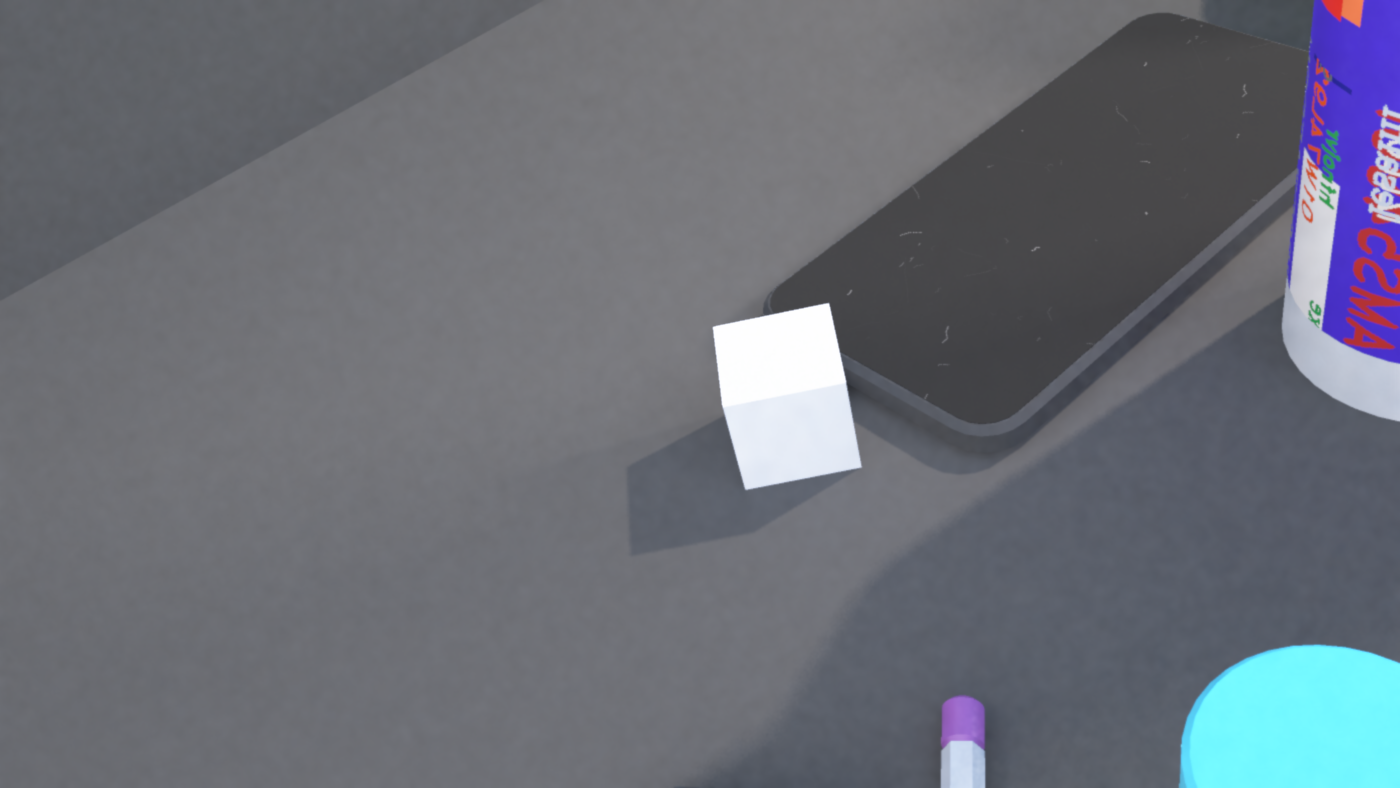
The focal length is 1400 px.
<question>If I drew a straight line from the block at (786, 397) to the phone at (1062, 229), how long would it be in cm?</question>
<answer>8.9</answer>
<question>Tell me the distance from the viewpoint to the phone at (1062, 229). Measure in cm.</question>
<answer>32.5</answer>
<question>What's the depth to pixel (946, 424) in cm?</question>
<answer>29.0</answer>
